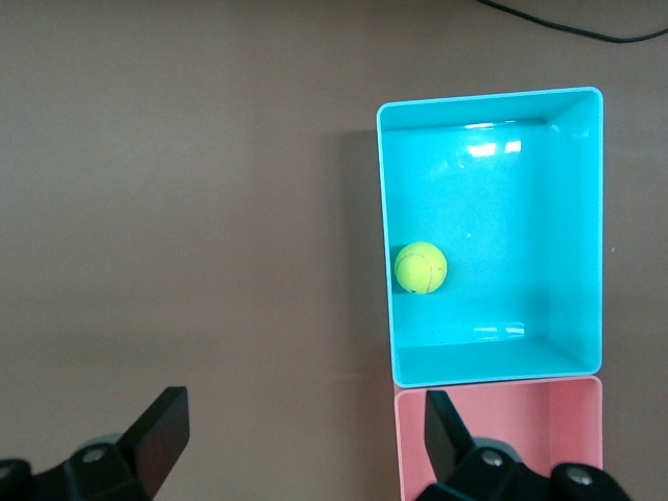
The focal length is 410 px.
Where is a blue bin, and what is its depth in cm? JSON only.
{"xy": [493, 177], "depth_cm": 52.0}
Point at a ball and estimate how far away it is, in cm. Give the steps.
Location: (421, 265)
Edges: (420, 242), (420, 293)
Apparent span = 293 - 242 = 51 px
Physical span ≈ 6.1 cm
Depth = focal length · physical span / apparent span = 410 · 6.1 / 51 = 49.0 cm
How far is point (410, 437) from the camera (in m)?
0.539
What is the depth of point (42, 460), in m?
0.567
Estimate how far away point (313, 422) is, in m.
0.554
